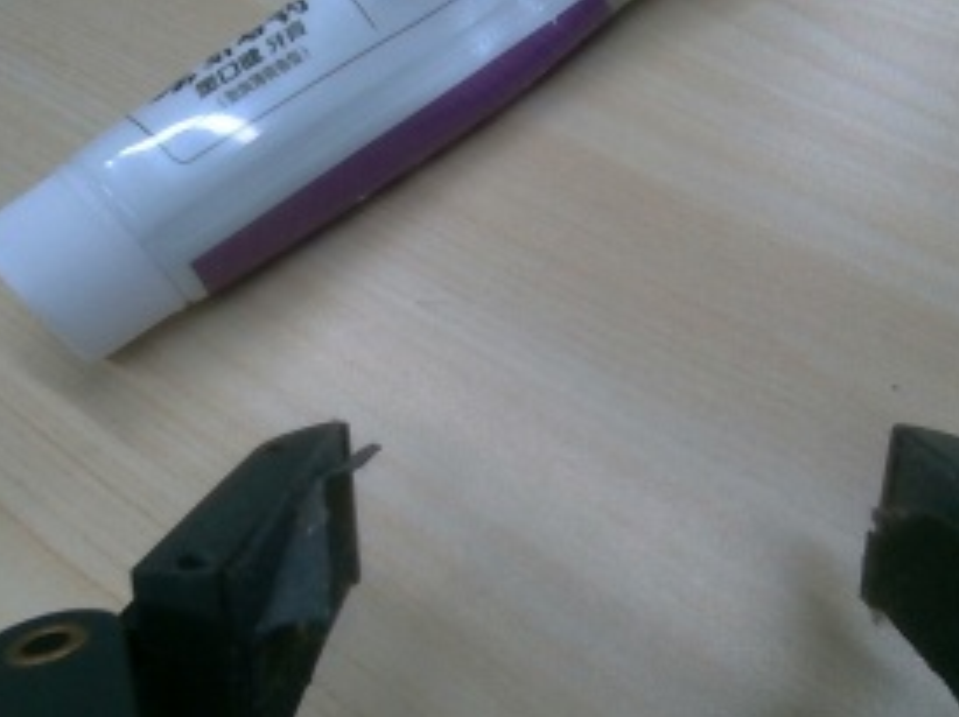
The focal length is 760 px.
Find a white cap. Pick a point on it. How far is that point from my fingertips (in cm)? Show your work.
Where the fingertips would meet: at (604, 474), depth ~ 11.2 cm
White cap: at (54, 243), depth ~ 11.9 cm
Forward = object depth - fingertip depth = 11.9 - 11.2 = 0.7 cm
Right of the fingertips ~ -8.6 cm
Down from the fingertips ~ -3.6 cm
Total distance = sqrt(forward**2 + right**2 + down**2) = sqrt(0.7**2 + (-8.6)**2 + (-3.6)**2) = 9.3 cm
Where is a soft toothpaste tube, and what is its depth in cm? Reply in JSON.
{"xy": [358, 82], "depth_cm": 13.5}
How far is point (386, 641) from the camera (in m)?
0.118
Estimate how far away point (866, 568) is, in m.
0.108
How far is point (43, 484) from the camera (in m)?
0.131
